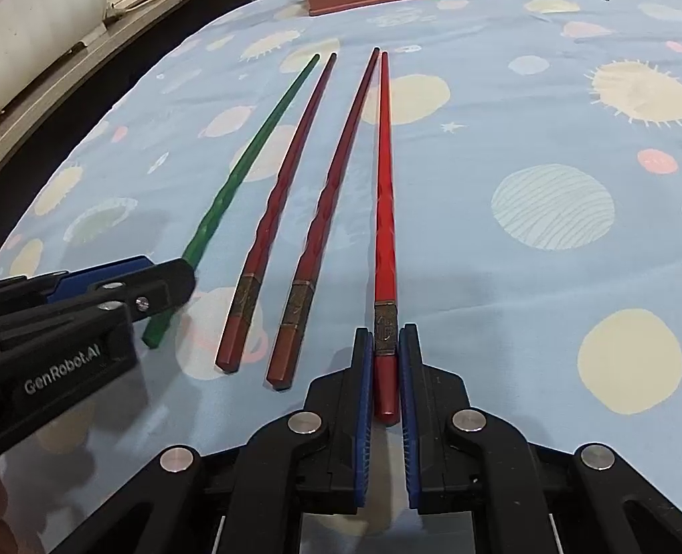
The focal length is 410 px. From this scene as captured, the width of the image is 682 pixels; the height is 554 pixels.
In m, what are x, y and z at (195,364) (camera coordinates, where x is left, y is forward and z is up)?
(0.057, 0.153, -0.035)

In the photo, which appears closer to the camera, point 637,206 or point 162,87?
point 637,206

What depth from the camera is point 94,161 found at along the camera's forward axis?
317 mm

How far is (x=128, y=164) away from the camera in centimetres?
28.3

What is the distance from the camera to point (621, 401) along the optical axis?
95 mm

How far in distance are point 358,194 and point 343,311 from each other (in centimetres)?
5.8

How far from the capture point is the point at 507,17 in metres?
0.25

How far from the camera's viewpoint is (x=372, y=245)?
159 millimetres

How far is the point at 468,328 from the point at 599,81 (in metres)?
0.17

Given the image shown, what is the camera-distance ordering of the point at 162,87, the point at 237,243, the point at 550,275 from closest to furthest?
the point at 550,275 → the point at 237,243 → the point at 162,87

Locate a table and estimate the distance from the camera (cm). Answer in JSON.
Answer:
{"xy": [619, 258], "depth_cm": 12.1}

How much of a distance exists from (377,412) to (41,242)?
29.5 cm

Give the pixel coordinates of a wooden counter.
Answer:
[71, 57]

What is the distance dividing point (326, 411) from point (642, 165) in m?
0.16

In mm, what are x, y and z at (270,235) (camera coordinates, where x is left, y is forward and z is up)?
(31, 178, 17)

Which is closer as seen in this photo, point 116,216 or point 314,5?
point 116,216

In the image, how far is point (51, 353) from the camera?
78 millimetres

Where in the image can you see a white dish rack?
(17, 11)

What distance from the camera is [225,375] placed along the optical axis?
0.478ft

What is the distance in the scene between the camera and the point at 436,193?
16.6cm
